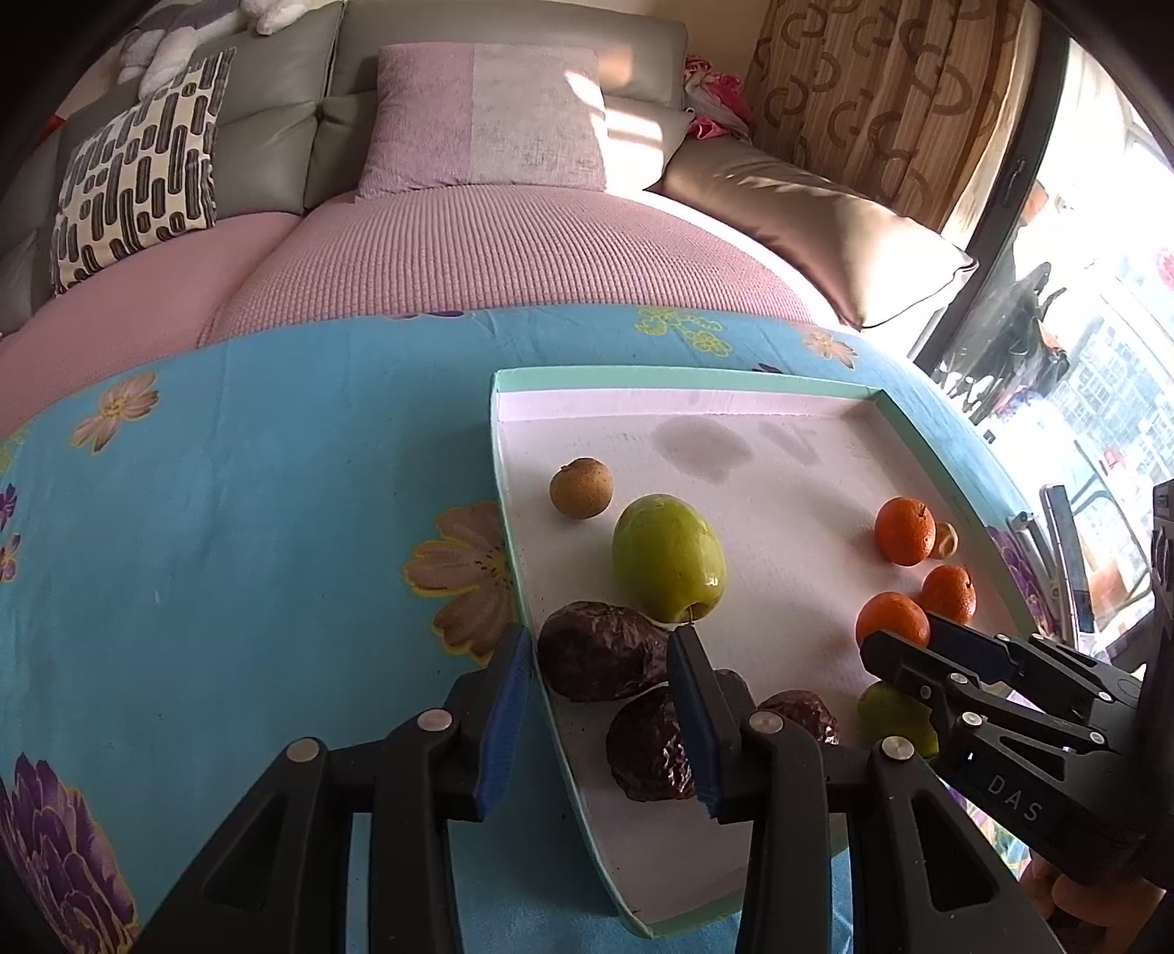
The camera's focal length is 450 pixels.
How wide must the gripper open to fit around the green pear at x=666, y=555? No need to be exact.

0.04 m

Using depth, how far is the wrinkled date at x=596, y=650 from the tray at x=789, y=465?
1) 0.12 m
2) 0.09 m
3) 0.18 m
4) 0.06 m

3) 0.18 m

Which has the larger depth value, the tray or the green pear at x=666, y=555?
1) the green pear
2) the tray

2) the tray

